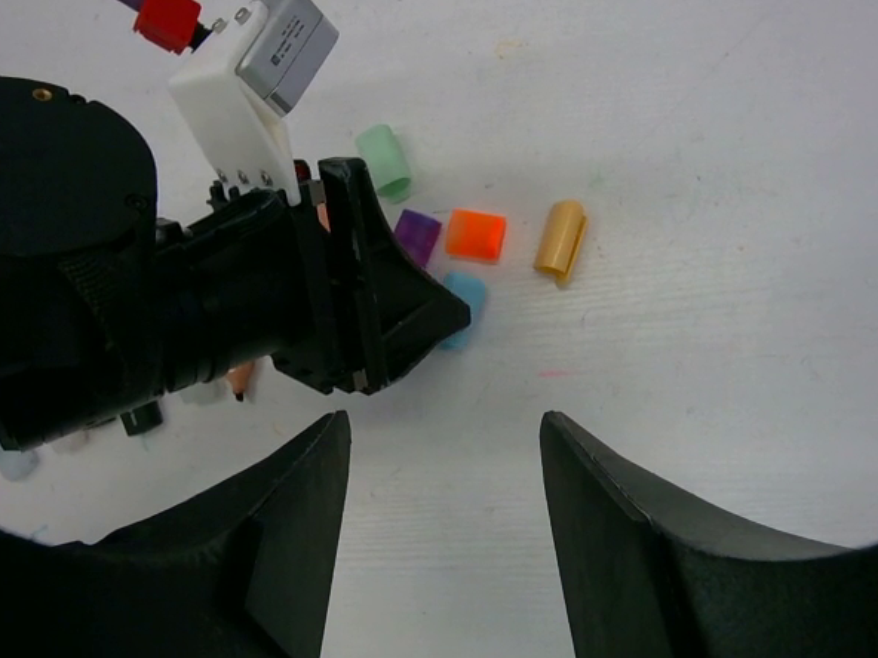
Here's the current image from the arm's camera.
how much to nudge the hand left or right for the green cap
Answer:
Left: 0.040 m.
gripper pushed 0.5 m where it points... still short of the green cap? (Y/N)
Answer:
N.
